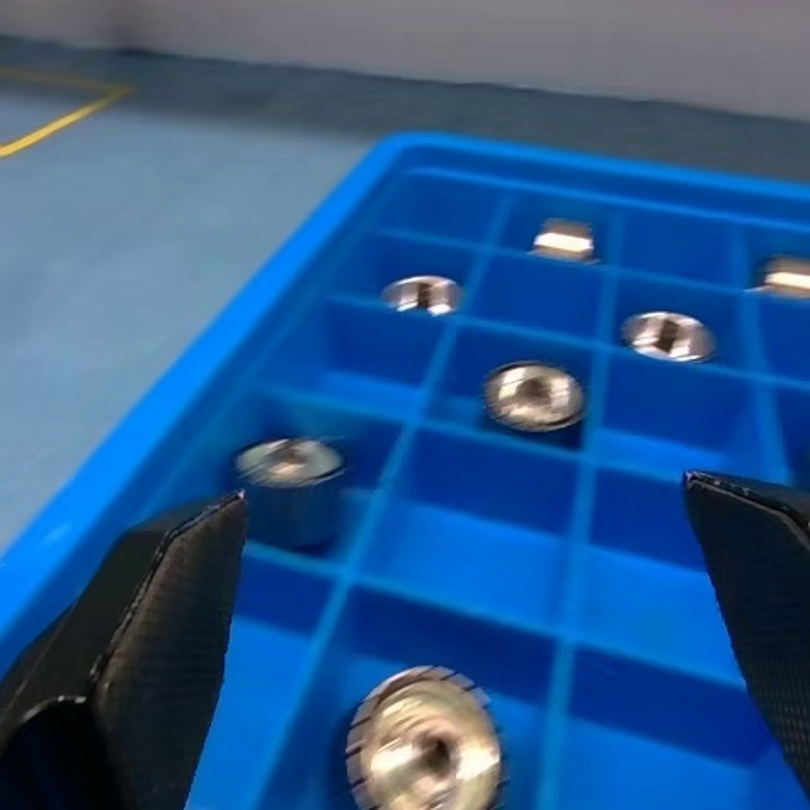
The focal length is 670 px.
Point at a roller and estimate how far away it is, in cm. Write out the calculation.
Pixel: (426, 744)
Endpoints: (347, 741), (499, 741)
Size in the image = 499 - 347 = 152 px
True size ~ 3.3 cm
Depth = focal length * true size / size in the image = 670 * 3.3 / 152 = 14.5 cm
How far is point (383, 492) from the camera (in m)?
0.183
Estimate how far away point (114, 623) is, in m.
0.065
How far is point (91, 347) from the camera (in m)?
0.343
